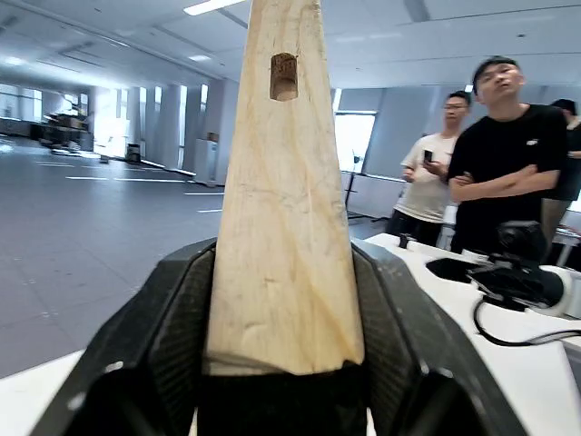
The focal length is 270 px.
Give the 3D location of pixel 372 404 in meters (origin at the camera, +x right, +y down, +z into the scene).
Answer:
(0.019, 0.039, 0.062)

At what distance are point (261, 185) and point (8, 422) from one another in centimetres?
45.9

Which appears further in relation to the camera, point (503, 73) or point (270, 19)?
point (503, 73)

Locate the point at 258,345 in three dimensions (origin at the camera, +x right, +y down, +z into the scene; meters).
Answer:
(-0.008, 0.027, 0.066)

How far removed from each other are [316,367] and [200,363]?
0.093 ft

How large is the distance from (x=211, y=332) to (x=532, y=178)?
53.07 inches

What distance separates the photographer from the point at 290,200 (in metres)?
0.083

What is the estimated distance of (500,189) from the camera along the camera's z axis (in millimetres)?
1065

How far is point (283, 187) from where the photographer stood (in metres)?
0.085

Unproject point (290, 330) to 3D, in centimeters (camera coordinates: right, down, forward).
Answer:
(0.0, 2.4, 6.7)

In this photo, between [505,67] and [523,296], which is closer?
[523,296]

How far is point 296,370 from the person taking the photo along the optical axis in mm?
63

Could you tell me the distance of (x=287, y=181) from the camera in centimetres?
8.6

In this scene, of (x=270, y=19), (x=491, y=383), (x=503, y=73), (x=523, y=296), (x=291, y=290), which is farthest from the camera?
(x=503, y=73)

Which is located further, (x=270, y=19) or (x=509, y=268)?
(x=509, y=268)

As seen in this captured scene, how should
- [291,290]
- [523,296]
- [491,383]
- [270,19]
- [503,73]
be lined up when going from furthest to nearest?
[503,73] → [523,296] → [270,19] → [291,290] → [491,383]

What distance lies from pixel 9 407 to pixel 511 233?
66.8 centimetres

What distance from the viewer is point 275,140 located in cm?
9.3

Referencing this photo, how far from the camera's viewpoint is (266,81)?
10.2 cm

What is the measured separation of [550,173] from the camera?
100.8cm

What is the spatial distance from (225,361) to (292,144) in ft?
0.222

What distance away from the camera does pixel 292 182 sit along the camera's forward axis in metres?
0.086
